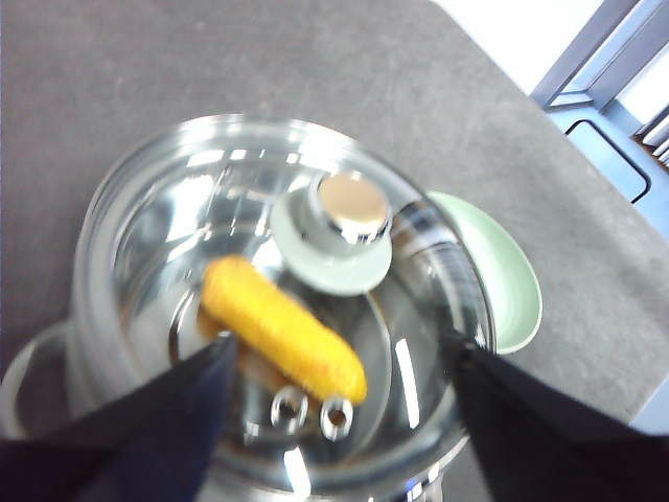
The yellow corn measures 3.9 centimetres across.
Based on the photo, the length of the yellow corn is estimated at 12.8 centimetres.
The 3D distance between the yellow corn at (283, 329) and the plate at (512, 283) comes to 35.1 centimetres.
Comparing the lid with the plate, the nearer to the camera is the lid.
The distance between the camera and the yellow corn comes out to 28.5 centimetres.
